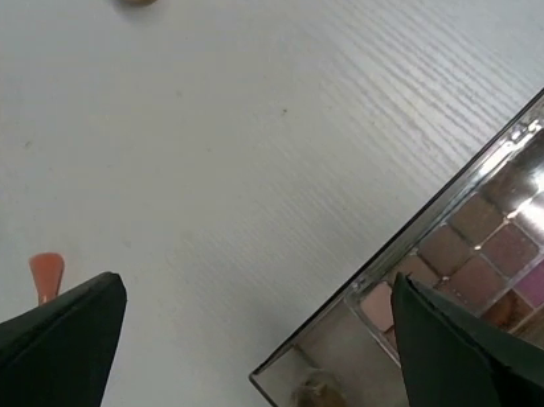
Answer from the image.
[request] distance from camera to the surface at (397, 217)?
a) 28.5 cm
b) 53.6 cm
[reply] a
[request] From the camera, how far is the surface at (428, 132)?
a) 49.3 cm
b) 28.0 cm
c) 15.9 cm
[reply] b
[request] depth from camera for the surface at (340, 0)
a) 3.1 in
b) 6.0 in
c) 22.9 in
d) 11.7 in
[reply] d
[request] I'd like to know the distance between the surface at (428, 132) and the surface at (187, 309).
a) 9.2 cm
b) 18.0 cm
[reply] b
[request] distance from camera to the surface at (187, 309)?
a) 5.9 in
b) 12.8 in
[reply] b
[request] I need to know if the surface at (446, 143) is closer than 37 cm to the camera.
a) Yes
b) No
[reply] a
